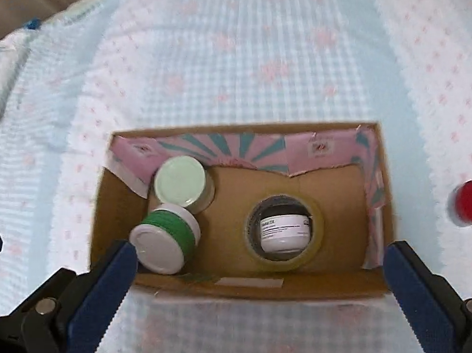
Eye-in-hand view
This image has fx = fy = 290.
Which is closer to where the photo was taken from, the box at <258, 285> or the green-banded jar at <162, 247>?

the box

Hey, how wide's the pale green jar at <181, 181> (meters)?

0.076 meters

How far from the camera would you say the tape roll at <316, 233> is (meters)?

0.301 meters

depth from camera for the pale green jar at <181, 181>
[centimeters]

34.2 centimeters

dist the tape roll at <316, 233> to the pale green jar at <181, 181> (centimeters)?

16.8 centimeters

